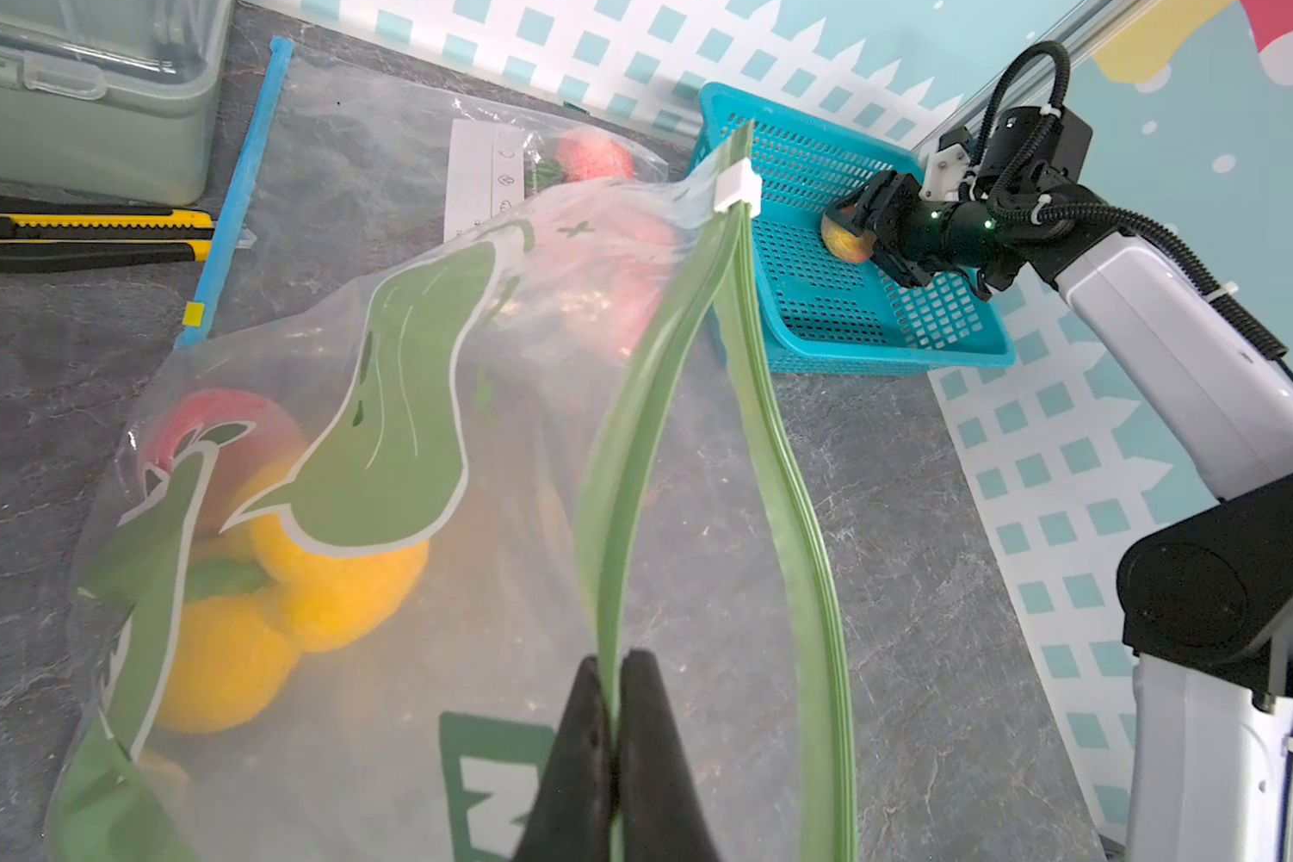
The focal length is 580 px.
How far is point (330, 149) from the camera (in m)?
0.431
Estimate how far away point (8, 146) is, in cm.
28.9
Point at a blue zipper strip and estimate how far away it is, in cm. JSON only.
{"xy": [239, 184], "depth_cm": 38.2}
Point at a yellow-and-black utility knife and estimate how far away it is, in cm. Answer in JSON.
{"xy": [31, 231], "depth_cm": 30.9}
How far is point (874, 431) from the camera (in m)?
0.610
